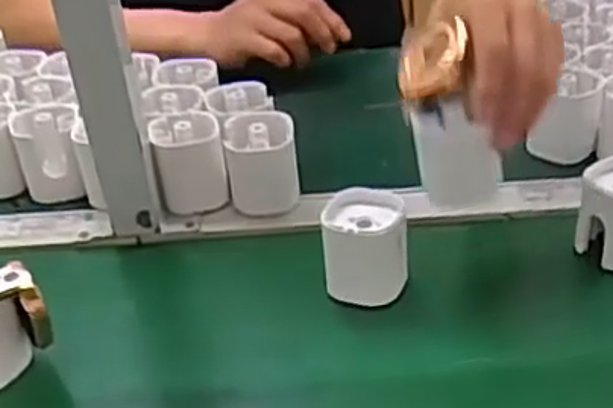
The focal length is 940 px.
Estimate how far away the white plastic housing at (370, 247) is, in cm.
67.0
